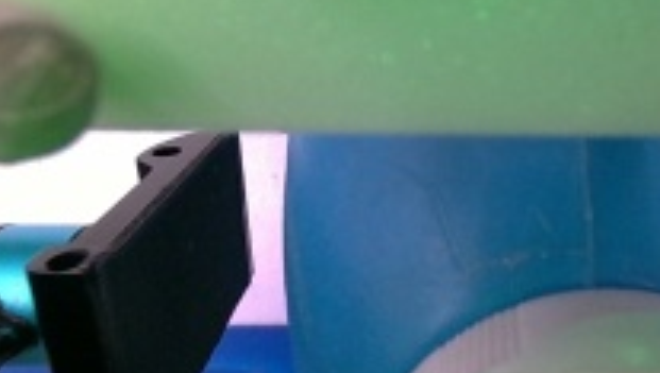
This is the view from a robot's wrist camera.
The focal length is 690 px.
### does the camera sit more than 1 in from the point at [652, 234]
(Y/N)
Y

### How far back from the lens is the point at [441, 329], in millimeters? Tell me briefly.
Looking through the camera, the point at [441, 329] is about 65 mm away.

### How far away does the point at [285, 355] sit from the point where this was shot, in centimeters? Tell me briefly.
In camera coordinates, the point at [285, 355] has a depth of 36.9 cm.

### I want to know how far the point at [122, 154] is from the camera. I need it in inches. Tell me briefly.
The z-distance from the camera to the point at [122, 154] is 15.1 in.

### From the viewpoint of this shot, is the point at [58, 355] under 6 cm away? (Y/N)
N

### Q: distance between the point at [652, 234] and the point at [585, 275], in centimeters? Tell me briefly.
The 3D distance between the point at [652, 234] and the point at [585, 275] comes to 0.8 cm.

